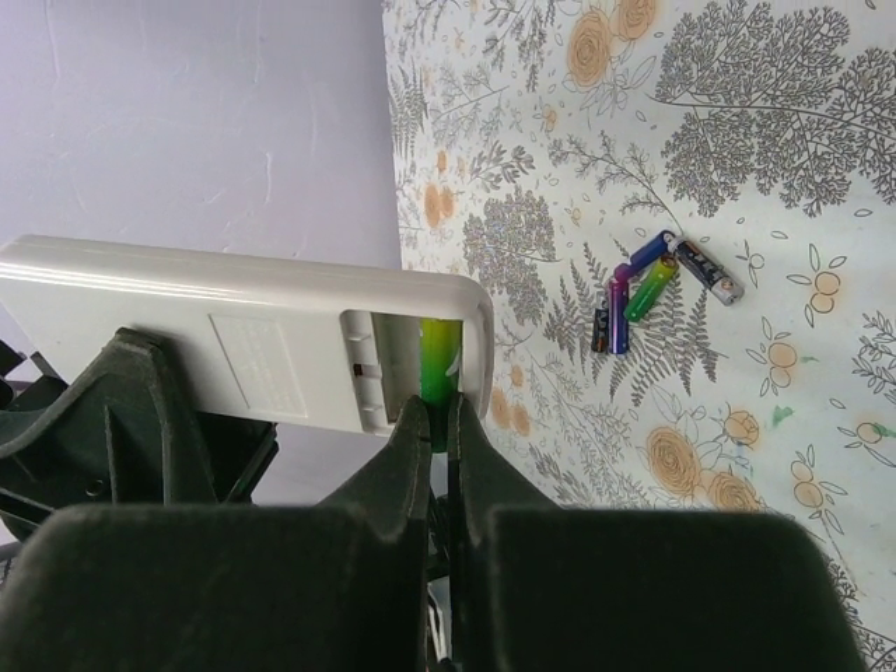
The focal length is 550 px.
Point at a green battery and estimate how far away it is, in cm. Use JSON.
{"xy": [664, 269], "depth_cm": 27.6}
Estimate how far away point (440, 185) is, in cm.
54.3
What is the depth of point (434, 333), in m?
0.125
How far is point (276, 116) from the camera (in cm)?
62.9
